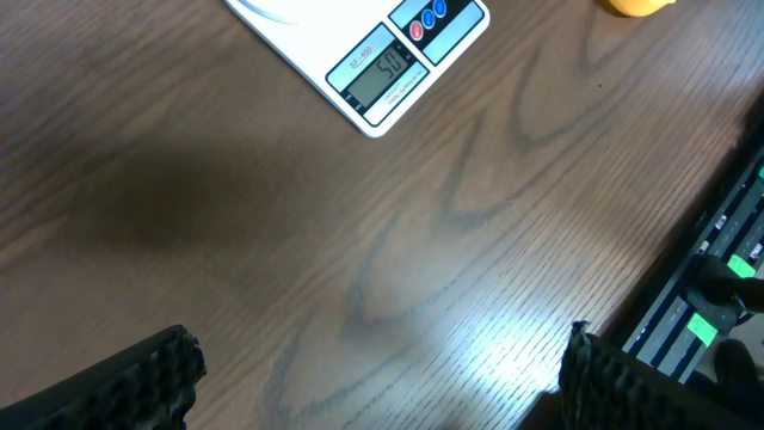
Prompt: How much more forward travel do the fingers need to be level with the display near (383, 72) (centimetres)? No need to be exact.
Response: 25 centimetres in the pointing direction.

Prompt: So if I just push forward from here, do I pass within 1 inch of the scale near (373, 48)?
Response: no

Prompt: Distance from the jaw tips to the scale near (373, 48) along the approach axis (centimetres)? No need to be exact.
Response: It's 26 centimetres.

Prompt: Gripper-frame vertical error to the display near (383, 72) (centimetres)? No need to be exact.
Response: The gripper should go 4 centimetres up.

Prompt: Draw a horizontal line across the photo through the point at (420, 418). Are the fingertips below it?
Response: No.

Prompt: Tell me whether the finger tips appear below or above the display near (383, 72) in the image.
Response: In the image, the finger tips are below the display near (383, 72).

